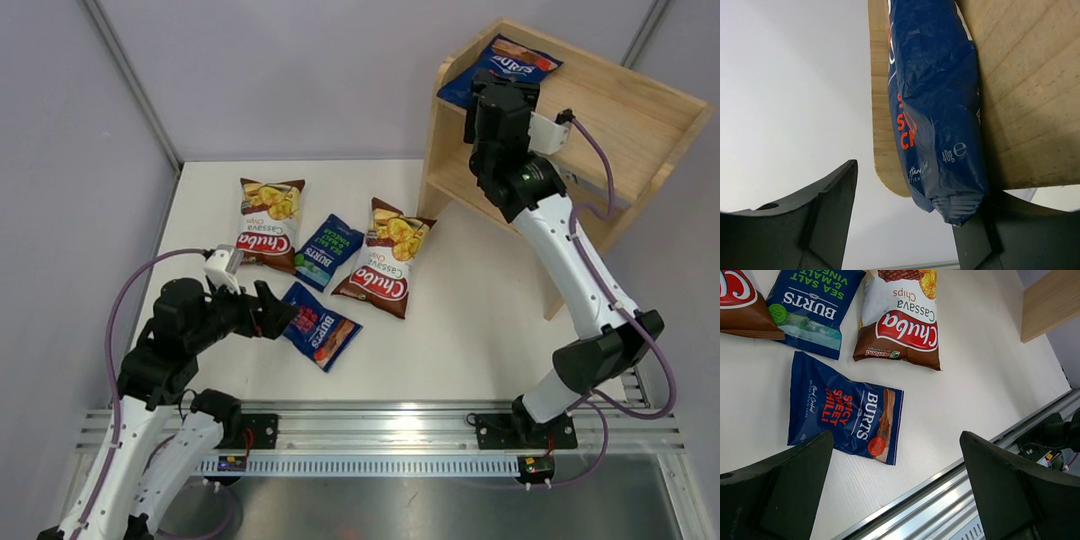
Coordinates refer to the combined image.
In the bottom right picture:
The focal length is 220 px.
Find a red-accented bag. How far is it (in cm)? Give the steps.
Position in the image: (844, 410)
Edges: (790, 397), (899, 419)
Apparent span = √((899 − 790)² + (419 − 397)²) = 111 px
Physical span ≈ 17.7 cm
Depth = focal length × physical span / apparent span = 220 × 17.7 / 111 = 35.1 cm
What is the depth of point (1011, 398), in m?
0.544
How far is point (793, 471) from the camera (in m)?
0.092
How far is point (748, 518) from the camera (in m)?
0.066
